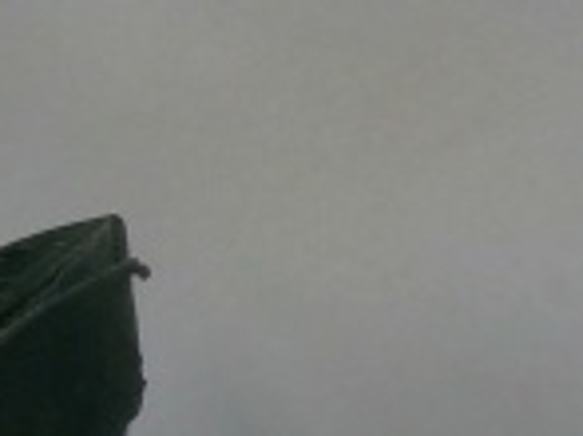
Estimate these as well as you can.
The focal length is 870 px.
If you stretched a string from point [263, 9] straight to point [398, 45], how long would it be?
A. 11.2 centimeters
B. 7.1 centimeters
C. 2.8 centimeters
D. 4.5 centimeters
D
If you stretched a string from point [473, 338] straight to point [113, 406], how long would it be?
A. 6.0 centimeters
B. 10.2 centimeters
C. 3.5 centimeters
B
If you stretched a string from point [569, 184] straight to point [426, 148], how long would it be?
A. 8.1 centimeters
B. 3.7 centimeters
B
Identify whichever of point [113, 406] and point [525, 219] lies farther from the camera.
A. point [525, 219]
B. point [113, 406]
A
